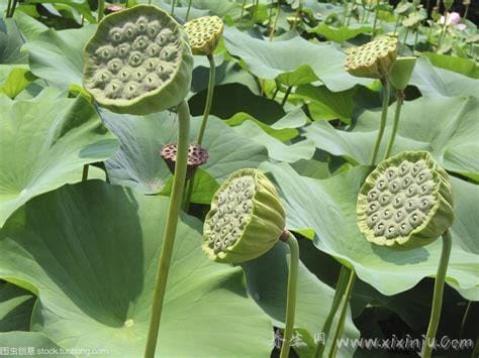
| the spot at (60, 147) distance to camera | 1.54 metres |
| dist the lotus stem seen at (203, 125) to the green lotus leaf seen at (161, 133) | 0.12 metres |
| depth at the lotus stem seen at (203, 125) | 1.71 metres |
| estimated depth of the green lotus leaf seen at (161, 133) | 1.81 metres |
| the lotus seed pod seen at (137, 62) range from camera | 1.12 metres |
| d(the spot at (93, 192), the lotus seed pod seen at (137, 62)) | 0.44 metres |
